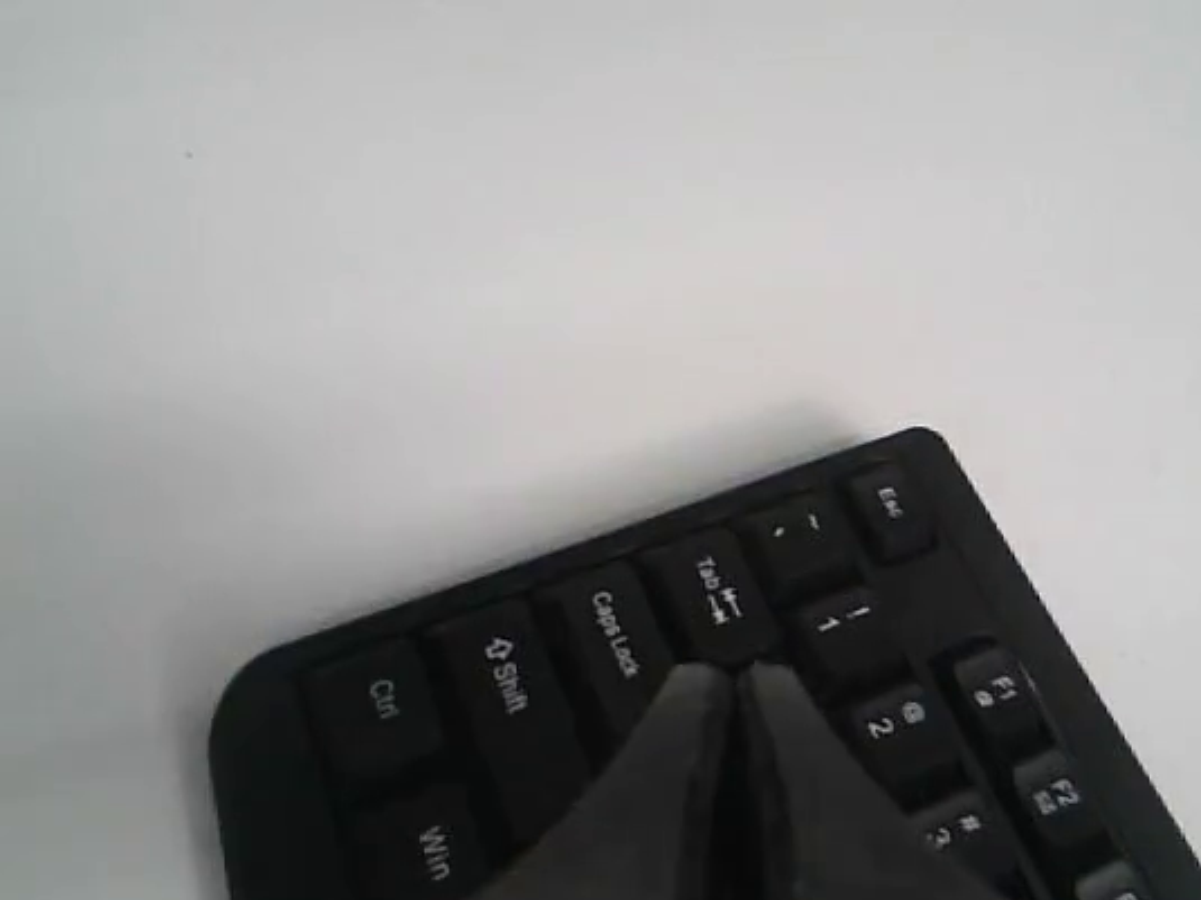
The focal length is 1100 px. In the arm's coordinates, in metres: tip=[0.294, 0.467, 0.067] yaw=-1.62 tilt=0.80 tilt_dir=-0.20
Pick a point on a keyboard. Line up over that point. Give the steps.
Keyboard: pixel (396, 750)
Spot straight below the gripper: (645, 879)
Error right in the picture: about -0.042 m
Error up in the picture: about 0.015 m
Picture right, in the arm's axes = (cos(yaw), sin(yaw)) = (cos(-1.62), sin(-1.62)) = (-0.049, -0.999)
Picture up, in the arm's axes = (-sin(yaw), cos(yaw)) = (0.999, -0.049)
Move = error right * picture right + error up * picture up = -0.042 * (-0.049, -0.999) + 0.015 * (0.999, -0.049) = (0.017, 0.041) m
Target = tip + move = (0.294, 0.467) + (0.017, 0.041) = (0.311, 0.508) m
Length of the move = sqrt(0.017^2 + 0.041^2) = 0.044 m
Lined up to begin with (within 0.02 m)? 0.044 >= 0.02, so no
